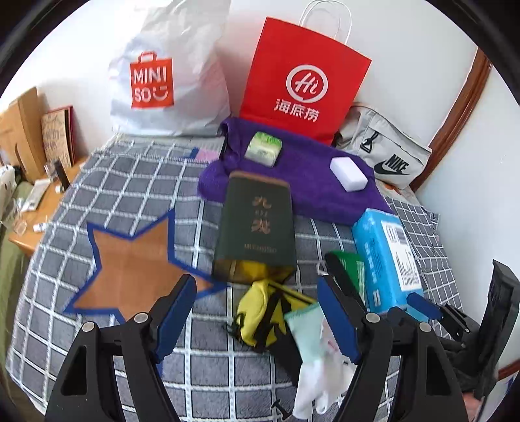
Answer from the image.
Suppose both were swapped for identical balls at the same spots. Which ball would appear tinier, the blue tissue pack or the white sponge?
Answer:
the white sponge
Poking the white Miniso bag at x=166, y=75 so it moves toward the image's vertical centre line: left or right side?
Answer:
left
The arm nudges the blue tissue pack directly toward the dark green pouch. In which image direction does the blue tissue pack move, right or left?
Answer:
left
Moving a pointer leftward across the image, is the blue tissue pack reached after the green packet at x=262, y=148?
Answer:
no
